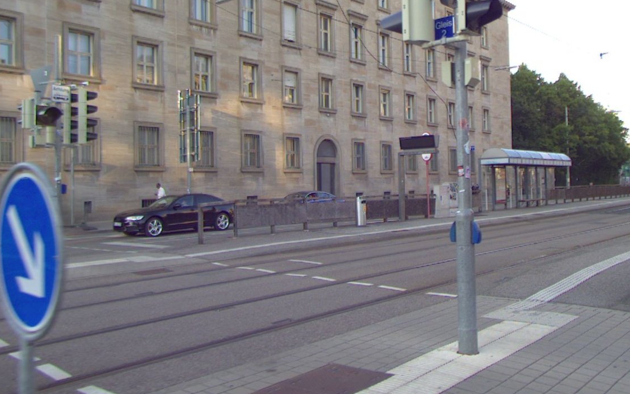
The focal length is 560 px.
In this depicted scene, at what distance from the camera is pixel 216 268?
1079cm

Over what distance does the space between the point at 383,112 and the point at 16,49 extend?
25888mm

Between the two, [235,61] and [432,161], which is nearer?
[235,61]

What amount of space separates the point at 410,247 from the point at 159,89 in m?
20.5

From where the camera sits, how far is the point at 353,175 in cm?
4104

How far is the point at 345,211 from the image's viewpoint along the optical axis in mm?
19921

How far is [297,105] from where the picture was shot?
36.8 metres

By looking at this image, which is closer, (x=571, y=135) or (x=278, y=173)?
(x=278, y=173)

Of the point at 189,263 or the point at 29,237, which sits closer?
the point at 29,237

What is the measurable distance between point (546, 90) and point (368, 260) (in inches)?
2620

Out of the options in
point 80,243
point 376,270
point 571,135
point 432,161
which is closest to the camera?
point 376,270

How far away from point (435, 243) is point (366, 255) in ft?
9.28

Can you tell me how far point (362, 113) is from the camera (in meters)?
41.7

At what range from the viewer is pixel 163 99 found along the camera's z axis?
30.0 metres

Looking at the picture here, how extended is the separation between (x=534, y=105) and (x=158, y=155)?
51.4 metres

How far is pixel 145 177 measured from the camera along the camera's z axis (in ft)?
96.3

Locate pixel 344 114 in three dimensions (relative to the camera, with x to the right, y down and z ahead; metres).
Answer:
(2.21, -5.75, 40.26)

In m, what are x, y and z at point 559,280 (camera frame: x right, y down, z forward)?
(3.57, 1.18, 7.92)

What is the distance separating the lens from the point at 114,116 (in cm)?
2814

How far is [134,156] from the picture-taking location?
28892mm

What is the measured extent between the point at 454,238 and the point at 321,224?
14.2 metres

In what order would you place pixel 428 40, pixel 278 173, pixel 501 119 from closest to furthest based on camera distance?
pixel 428 40
pixel 278 173
pixel 501 119

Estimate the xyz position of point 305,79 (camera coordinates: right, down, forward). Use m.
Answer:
(-0.64, -7.64, 37.33)
